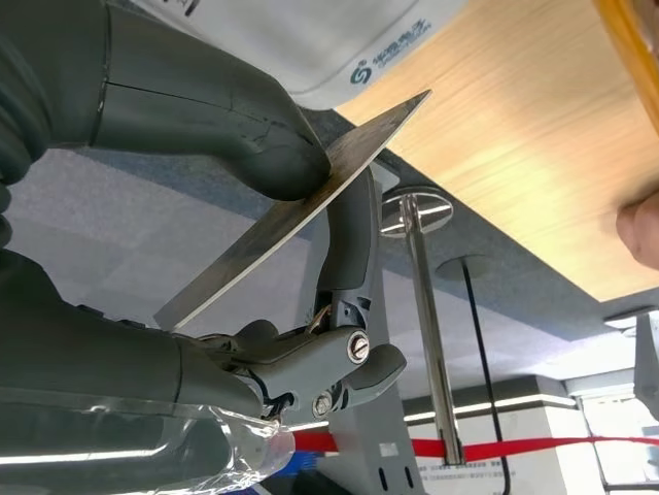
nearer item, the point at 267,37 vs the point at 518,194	The point at 267,37.
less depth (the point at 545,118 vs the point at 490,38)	The point at 490,38.
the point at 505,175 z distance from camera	299 mm.
